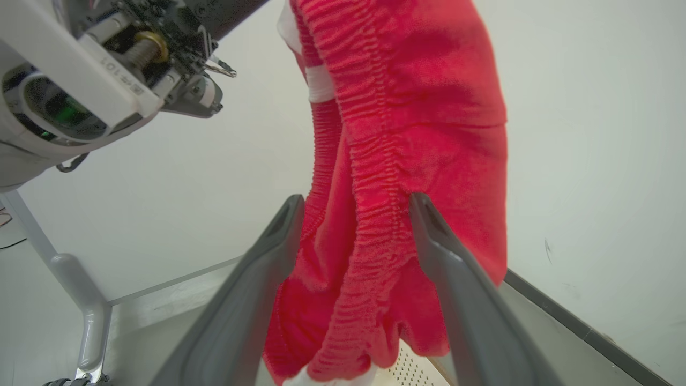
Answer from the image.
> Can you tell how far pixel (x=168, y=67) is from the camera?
11.9 cm.
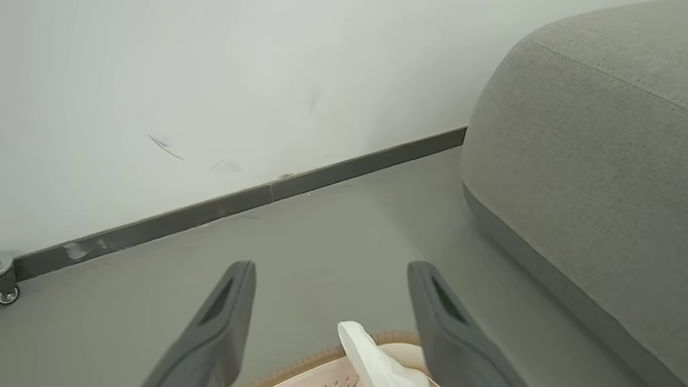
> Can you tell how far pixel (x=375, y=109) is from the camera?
79.4 cm.
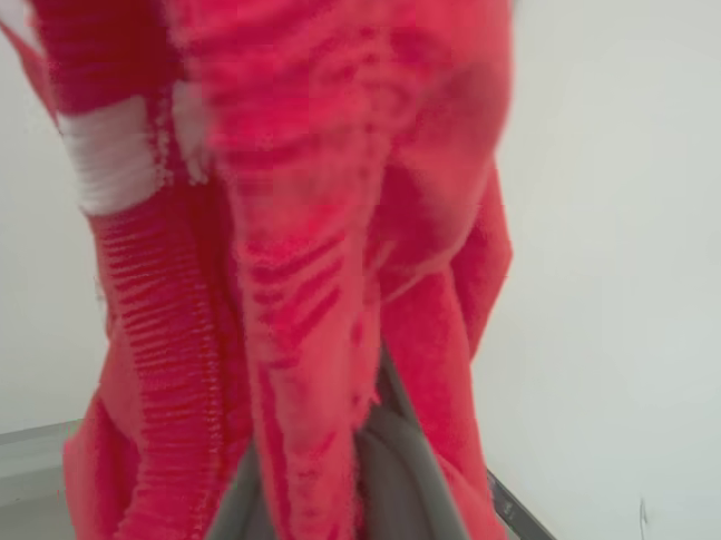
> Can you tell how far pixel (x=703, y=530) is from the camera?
64.3 cm.
